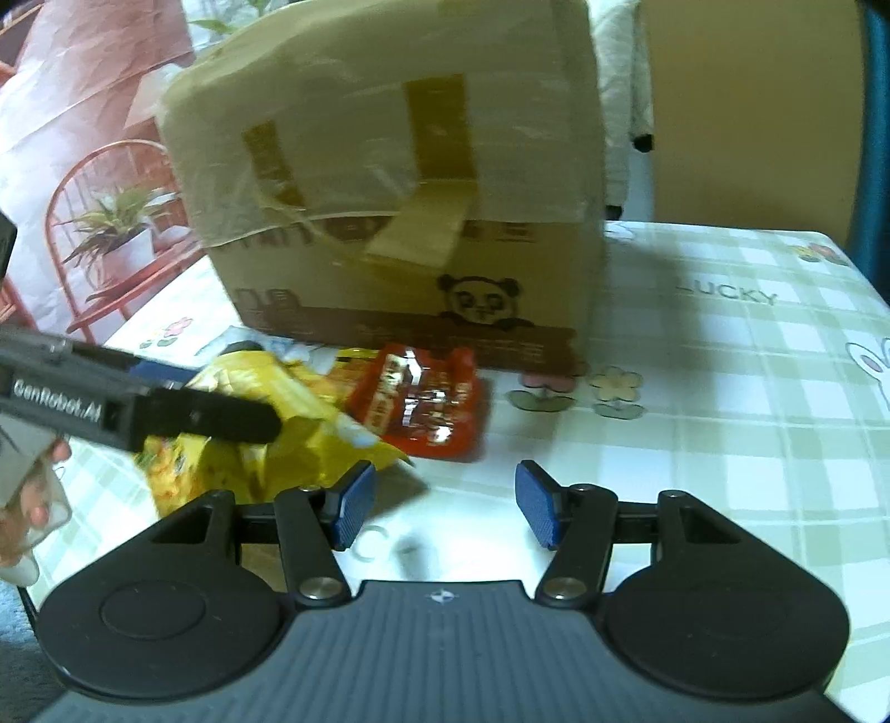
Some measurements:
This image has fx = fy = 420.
### Answer right or left: where is the potted plant at pixel 118,229 relative to the red snack packet at pixel 415,400 in the photo?
left

### For grasp planning: is the width of the red snack packet at pixel 415,400 more than 4.2 centimeters?
yes

### Toward the red snack packet at pixel 415,400 in the image: is the potted plant at pixel 118,229 moved up or down?
down

